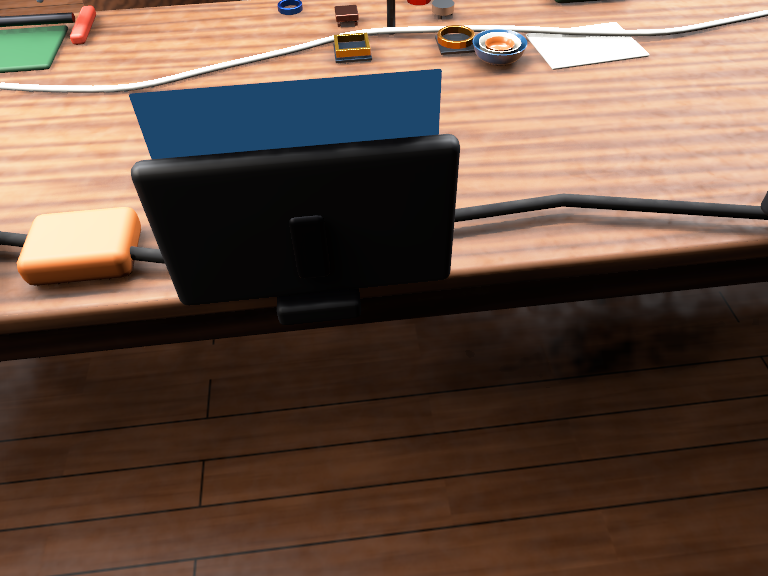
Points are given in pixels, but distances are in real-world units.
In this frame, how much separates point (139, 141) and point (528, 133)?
826 millimetres

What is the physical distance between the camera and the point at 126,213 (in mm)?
1105

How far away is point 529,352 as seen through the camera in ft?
6.286

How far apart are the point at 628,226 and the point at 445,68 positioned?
2.104 feet

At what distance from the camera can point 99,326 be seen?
3.595 ft

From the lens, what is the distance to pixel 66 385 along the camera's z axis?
6.146 ft

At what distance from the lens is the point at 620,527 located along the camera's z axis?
155.5 cm

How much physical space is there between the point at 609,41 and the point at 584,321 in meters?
0.831

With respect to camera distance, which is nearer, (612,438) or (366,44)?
(366,44)

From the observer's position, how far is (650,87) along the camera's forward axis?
4.757 ft

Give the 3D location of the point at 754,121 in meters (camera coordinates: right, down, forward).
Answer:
(0.788, -0.354, 1.350)

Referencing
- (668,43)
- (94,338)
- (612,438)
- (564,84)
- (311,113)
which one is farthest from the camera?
(612,438)

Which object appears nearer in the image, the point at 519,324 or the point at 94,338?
the point at 94,338

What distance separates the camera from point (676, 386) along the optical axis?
1823mm

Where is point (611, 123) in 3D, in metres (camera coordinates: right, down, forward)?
(0.487, -0.352, 1.357)

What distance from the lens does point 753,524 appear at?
1.552 meters

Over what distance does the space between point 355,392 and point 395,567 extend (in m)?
0.501

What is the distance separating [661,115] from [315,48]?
84.3cm

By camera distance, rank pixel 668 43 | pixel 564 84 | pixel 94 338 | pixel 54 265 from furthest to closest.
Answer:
pixel 668 43 → pixel 564 84 → pixel 94 338 → pixel 54 265

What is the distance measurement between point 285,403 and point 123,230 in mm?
868

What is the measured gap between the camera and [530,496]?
1.613 m

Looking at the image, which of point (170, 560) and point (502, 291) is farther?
point (170, 560)

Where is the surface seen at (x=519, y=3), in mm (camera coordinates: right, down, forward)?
(375, -788, 1757)
